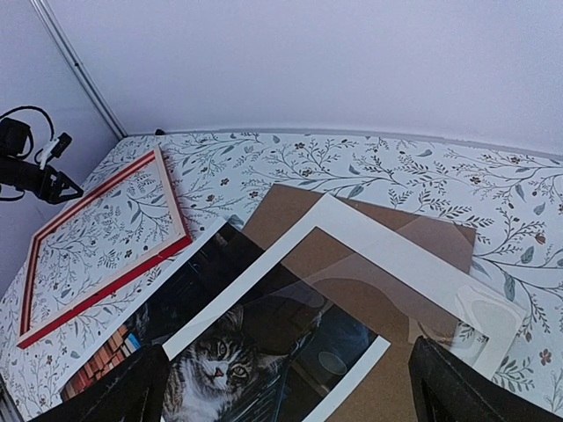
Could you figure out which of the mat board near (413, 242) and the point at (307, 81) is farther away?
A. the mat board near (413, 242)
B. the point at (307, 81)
B. the point at (307, 81)
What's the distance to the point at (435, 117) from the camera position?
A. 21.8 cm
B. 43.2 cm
B. 43.2 cm
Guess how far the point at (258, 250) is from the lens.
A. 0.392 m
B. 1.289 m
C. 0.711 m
A. 0.392 m
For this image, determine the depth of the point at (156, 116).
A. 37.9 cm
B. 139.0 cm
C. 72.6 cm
C. 72.6 cm
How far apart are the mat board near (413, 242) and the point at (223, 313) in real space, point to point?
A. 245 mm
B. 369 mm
A. 245 mm
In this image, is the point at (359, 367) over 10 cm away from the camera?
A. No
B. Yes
B. Yes
